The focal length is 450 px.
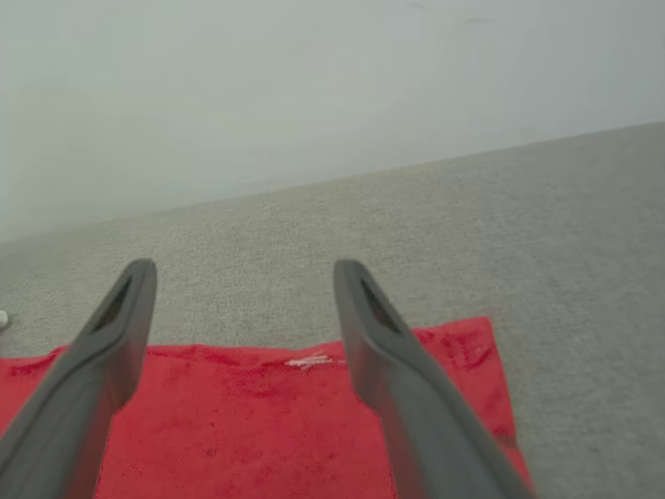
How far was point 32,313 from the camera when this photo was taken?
0.923 ft

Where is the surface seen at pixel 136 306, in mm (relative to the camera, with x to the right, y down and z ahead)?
(-39, 11, 84)

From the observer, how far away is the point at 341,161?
21.80 inches

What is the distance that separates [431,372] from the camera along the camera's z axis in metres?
0.081

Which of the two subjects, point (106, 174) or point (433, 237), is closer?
point (433, 237)

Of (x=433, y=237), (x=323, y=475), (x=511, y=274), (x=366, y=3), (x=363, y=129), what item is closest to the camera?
(x=323, y=475)

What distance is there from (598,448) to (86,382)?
6.87 inches

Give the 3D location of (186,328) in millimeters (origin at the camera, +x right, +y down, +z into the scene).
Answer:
(-82, 45, 246)

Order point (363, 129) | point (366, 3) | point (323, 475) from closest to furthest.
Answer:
point (323, 475), point (366, 3), point (363, 129)

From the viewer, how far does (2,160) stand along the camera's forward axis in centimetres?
51.9

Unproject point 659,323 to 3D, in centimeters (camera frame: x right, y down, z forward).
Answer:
(13.7, 3.1, 21.6)

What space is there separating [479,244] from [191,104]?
37.1 cm

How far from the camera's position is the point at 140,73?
0.478m

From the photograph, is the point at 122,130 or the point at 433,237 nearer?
the point at 433,237

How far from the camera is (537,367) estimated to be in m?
0.203

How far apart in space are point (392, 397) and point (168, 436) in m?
0.145

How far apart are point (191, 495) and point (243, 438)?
0.030m

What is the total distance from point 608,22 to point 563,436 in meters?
0.470

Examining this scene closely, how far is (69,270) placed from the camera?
0.327 meters

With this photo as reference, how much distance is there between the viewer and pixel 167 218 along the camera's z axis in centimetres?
38.4

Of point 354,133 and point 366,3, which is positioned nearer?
point 366,3

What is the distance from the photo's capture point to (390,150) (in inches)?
21.67

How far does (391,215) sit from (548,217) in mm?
91
